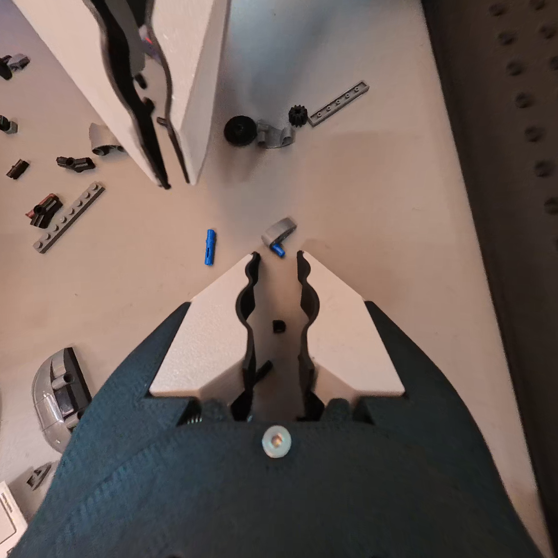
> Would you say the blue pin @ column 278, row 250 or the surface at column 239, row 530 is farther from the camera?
the blue pin @ column 278, row 250
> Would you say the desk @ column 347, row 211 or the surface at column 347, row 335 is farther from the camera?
the desk @ column 347, row 211
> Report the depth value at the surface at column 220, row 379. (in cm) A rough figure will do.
7 centimeters
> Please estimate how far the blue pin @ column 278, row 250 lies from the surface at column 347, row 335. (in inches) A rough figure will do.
3 inches
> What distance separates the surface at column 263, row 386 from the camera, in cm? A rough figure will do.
14 centimeters
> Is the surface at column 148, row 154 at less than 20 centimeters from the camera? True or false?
true
